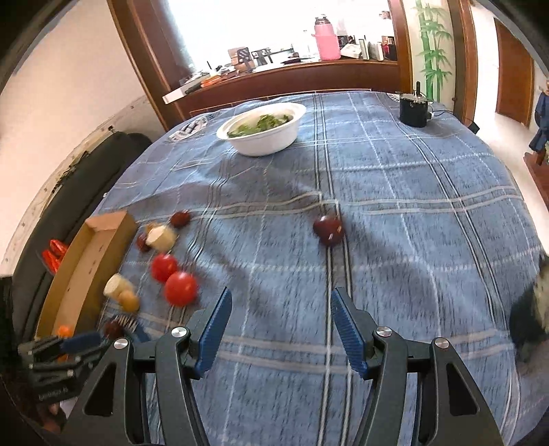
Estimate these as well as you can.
Tell me if point [303, 333] is beyond 7 centimeters from the camera. Reply YES or NO.
YES.
I need to know which is nearer the camera, point [430, 283] or point [254, 244].
point [430, 283]
I need to know: is point [235, 345] nearer the camera than point [208, 281] is? Reply YES or NO.
YES.
Depth estimate for point [133, 148], please. Report lengths in cm. Number only.
103.6
Depth to point [188, 107], please. Report lengths in cm. Number only.
97.1
